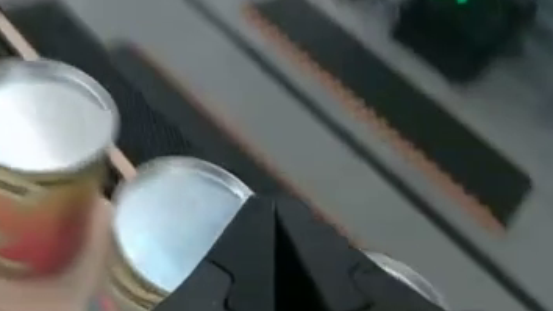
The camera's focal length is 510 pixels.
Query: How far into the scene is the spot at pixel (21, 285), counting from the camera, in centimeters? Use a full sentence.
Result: Along the camera's viewing axis, the spot at pixel (21, 285) is 25.9 cm out.
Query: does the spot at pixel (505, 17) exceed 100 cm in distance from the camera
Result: Yes
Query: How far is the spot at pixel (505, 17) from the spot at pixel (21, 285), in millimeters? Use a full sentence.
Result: The direct distance between the spot at pixel (505, 17) and the spot at pixel (21, 285) works out to 2776 mm.
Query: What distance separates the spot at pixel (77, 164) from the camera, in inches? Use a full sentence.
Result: From the lens, the spot at pixel (77, 164) is about 8.3 in away.
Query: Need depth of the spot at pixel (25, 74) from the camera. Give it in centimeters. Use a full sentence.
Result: Relative to the camera, the spot at pixel (25, 74) sits at a depth of 23.2 cm.
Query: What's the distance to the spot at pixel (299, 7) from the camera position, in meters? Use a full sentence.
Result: The z-distance from the camera to the spot at pixel (299, 7) is 2.511 m.
